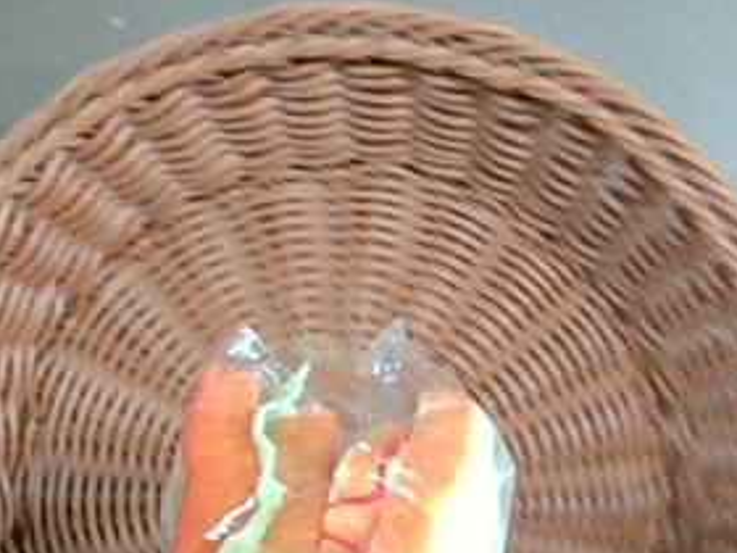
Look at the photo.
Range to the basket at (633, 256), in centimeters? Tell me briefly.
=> 32.7cm.
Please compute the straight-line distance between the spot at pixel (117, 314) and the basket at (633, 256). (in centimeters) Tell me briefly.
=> Somewhere around 16.6cm.
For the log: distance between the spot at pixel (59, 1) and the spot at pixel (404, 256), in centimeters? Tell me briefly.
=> approx 14.2cm
